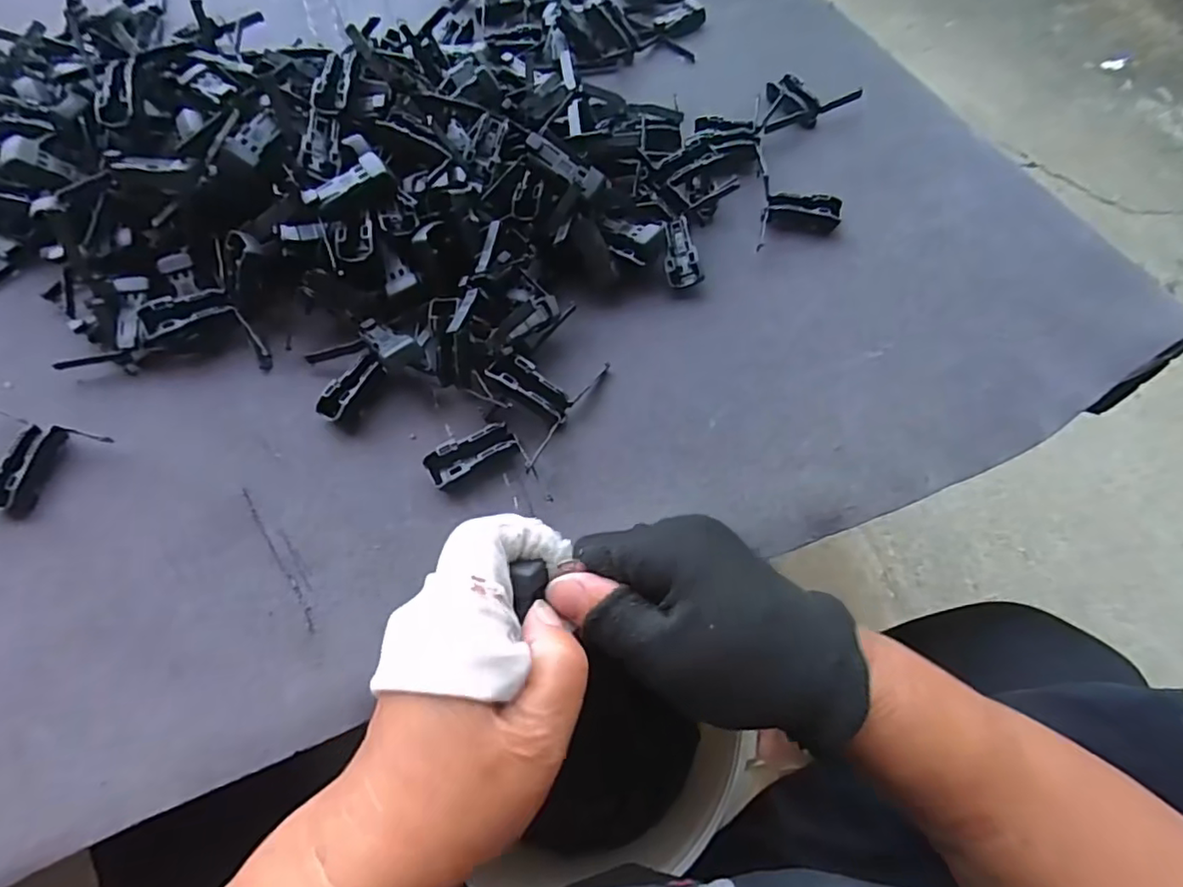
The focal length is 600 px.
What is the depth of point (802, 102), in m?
0.44
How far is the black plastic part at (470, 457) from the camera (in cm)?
31.5
